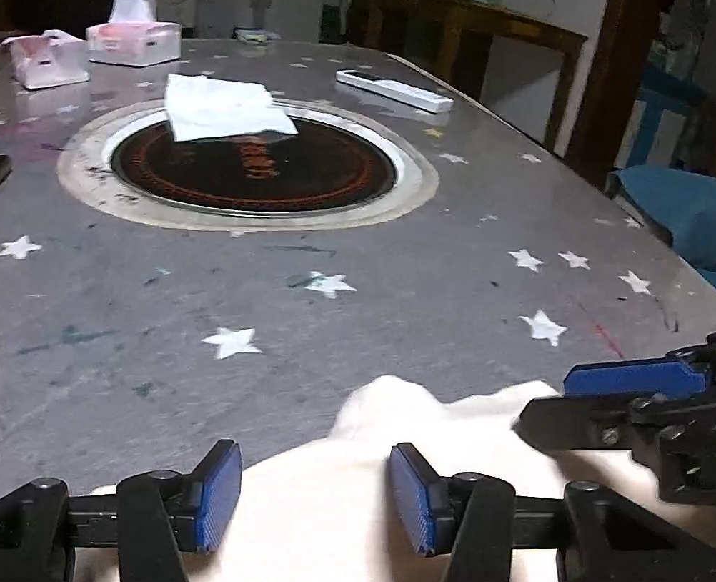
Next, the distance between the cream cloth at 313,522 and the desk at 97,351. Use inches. about 4.9 in
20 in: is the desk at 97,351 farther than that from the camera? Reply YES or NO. NO
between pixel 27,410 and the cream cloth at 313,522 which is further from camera pixel 27,410
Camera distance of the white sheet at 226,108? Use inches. about 19.6 in
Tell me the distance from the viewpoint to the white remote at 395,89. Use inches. about 24.6 in
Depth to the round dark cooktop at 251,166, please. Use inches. about 15.8 in
